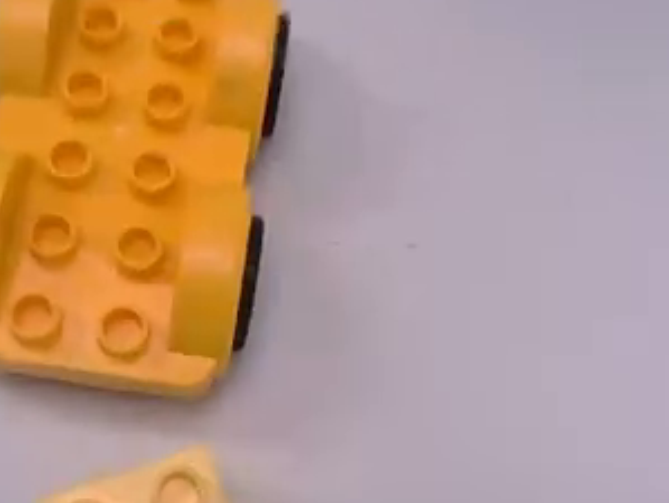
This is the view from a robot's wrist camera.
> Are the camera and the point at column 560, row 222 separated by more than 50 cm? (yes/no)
no
